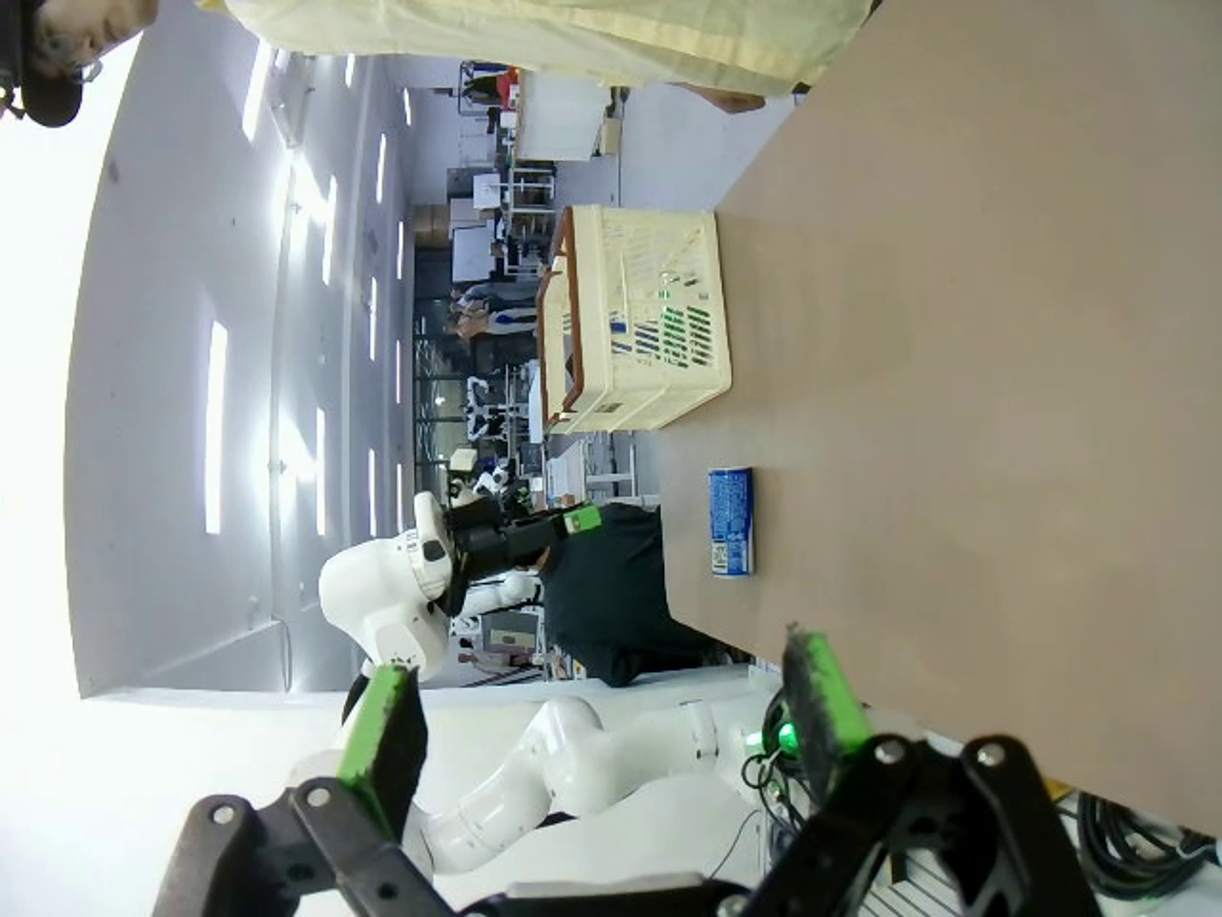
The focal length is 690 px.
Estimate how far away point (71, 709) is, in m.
1.621
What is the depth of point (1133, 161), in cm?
26.9
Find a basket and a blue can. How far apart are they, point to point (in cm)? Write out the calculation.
Basket: pixel (642, 318), depth ~ 85.4 cm
Blue can: pixel (730, 522), depth ~ 81.3 cm
Difference in the image plane ~ 27.4 cm
Depth difference = 85.4 - 81.3 = 4.1 cm
Total distance = sqrt(difference in the image plane**2 + depth difference**2) = sqrt(27.4**2 + 4.1**2) = 27.7 cm
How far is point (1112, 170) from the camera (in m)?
0.285
